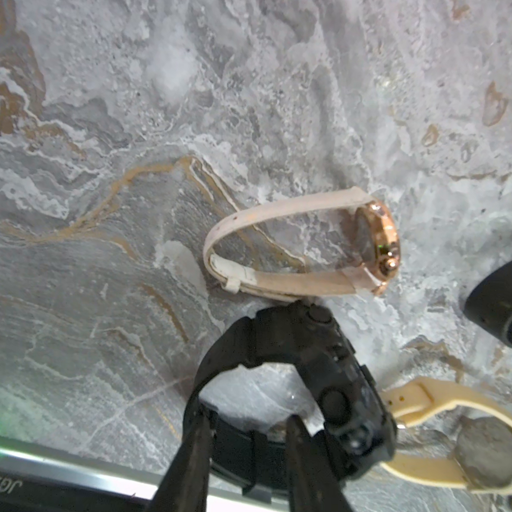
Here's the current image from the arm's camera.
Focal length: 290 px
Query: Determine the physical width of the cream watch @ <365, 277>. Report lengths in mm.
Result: 36 millimetres.
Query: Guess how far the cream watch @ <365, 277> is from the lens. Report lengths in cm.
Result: 12 centimetres.
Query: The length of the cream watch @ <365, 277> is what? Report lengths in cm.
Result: 7 centimetres.
